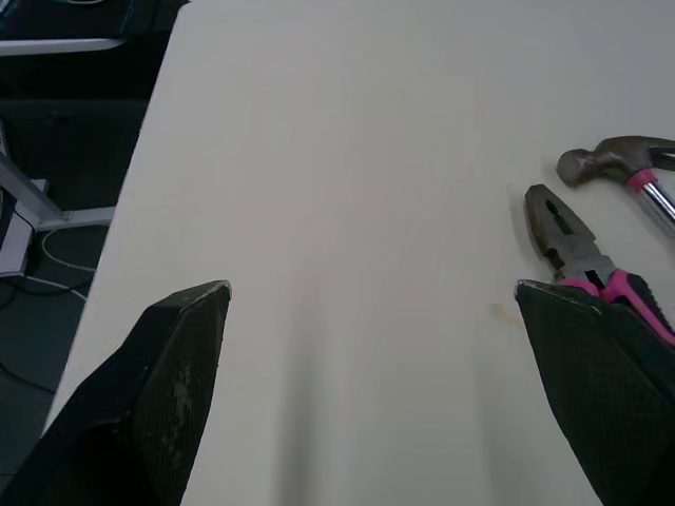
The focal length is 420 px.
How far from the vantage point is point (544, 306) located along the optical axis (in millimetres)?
89

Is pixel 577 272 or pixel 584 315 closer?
pixel 584 315

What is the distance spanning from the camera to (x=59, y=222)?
3.666ft

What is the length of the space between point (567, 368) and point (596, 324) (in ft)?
0.044

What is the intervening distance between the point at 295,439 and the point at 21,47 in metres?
0.572

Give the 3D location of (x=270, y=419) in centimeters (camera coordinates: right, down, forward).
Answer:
(-3.1, 7.3, 18.5)

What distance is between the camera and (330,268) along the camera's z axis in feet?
0.720

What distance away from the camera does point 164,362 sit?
0.208 ft

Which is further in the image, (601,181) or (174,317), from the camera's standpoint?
(601,181)

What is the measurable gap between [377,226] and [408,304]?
0.161ft

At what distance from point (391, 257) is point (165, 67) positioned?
0.778ft

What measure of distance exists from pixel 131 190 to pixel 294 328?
0.142m

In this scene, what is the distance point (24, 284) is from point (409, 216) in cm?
117.7

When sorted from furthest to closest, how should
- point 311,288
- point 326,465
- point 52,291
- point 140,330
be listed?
point 52,291 → point 311,288 → point 326,465 → point 140,330

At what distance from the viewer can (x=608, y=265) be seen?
0.660ft

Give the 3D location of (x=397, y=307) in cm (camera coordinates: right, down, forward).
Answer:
(2.8, 2.6, 20.7)

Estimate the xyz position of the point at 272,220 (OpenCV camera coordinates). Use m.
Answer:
(-0.039, -0.019, 0.237)

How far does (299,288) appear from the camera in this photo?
0.215 m

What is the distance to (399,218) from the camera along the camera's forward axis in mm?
233

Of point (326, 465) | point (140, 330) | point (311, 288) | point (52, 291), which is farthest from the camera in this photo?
point (52, 291)

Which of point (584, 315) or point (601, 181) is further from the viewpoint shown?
point (601, 181)

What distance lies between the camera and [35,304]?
101.7 cm

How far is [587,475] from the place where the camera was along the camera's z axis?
74 mm
